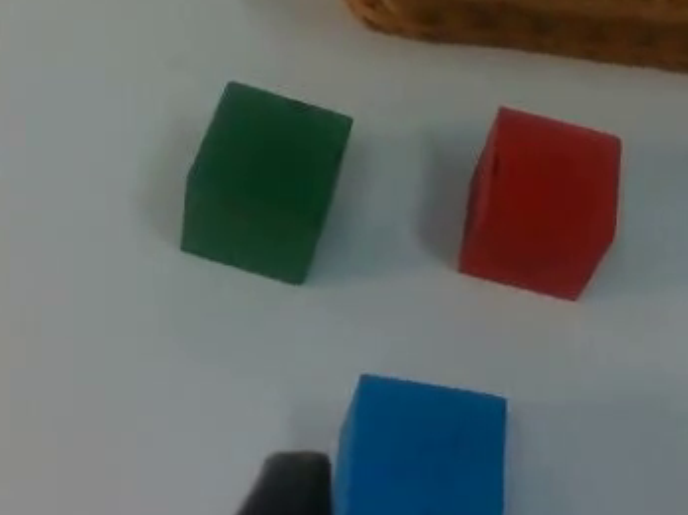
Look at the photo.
(1) Tell me if the red cube at pixel 538,201 is beyond 20 centimetres from the camera. True or false?
Solution: True.
(2) Please verify whether the lens is less than 90 centimetres from the green cube at pixel 264,181. True or false?
Solution: True.
(3) Can you tell me which is farther away, the blue cube at pixel 419,478 or point 94,193?
Solution: Point 94,193.
